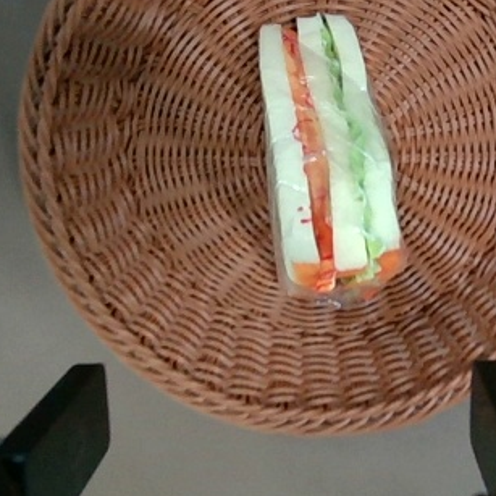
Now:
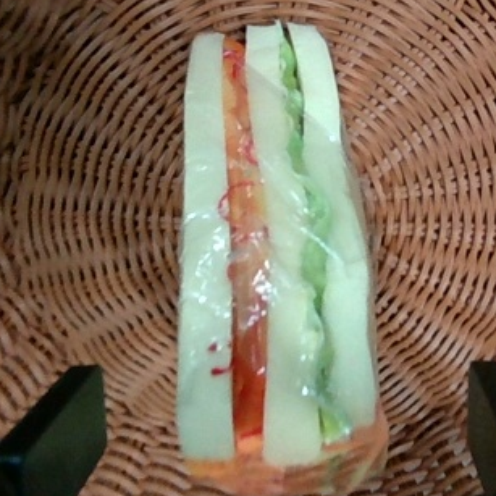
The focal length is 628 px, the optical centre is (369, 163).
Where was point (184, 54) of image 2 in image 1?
[253, 40]
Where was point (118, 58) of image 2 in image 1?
[205, 46]
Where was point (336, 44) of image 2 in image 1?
[359, 27]
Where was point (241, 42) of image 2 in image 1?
[294, 29]
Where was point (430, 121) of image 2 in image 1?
[429, 80]
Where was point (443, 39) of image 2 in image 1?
[435, 20]
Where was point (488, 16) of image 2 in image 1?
[467, 2]
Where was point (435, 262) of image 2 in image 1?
[437, 181]
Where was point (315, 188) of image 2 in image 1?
[354, 119]
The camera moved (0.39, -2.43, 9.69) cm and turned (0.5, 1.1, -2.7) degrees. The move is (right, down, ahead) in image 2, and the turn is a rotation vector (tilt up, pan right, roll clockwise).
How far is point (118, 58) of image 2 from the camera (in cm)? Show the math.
In image 1: (205, 46)
Lens distortion: small
With the camera's turn undone = (205, 46) rotated by (-0.5, -1.1, 2.7) degrees = (198, 43)
Disparity in x = 198 - 118 = 80 px
Pixels from centre = 198 - 369 = -171 px
Depth = (focal length × move right - pixels from centre × move ahead) / disparity = (628 × 0.39 - (-171) × 9.69) / 80 = (244.92 - (-1656.99)) / 80 = 1901.91 / 80 = 23.8 cm
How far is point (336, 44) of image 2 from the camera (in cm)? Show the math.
In image 1: (359, 27)
Lens distortion: small
With the camera's turn undone = (359, 27) rotated by (-0.5, -1.1, 2.7) degrees = (353, 32)
Disparity in x = 353 - 336 = 17 px
Pixels from centre = 353 - 369 = -16 px
Depth = (focal length × move right - pixels from centre × move ahead) / disparity = (628 × 0.39 - (-16) × 9.69) / 17 = (244.92 - (-155.04)) / 17 = 399.96 / 17 = 23.5 cm
